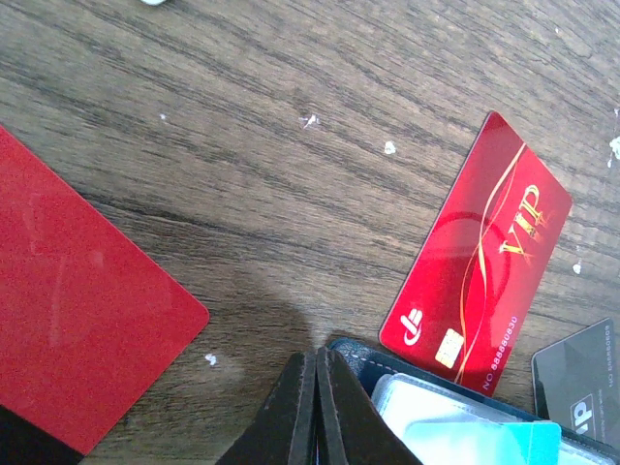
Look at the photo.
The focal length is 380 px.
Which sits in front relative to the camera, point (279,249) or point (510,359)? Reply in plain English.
Point (279,249) is closest.
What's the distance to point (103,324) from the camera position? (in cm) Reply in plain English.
Close to 7.8 cm.
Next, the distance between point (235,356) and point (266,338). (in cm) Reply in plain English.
0.9 cm or so.
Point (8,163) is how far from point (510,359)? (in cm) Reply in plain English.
About 15.2 cm, straight-line.
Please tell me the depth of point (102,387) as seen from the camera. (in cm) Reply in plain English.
It's about 7.8 cm away.
